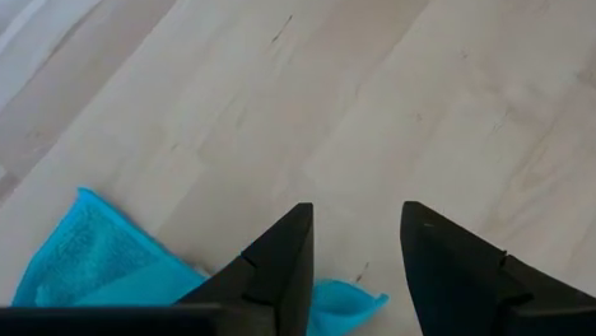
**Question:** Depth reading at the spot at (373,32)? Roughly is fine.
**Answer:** 25 centimetres

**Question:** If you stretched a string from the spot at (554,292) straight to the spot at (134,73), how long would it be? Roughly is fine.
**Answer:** 27 centimetres

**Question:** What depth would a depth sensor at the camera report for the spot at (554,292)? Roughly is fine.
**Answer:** 6 centimetres

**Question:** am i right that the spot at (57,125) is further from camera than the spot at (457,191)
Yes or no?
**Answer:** yes

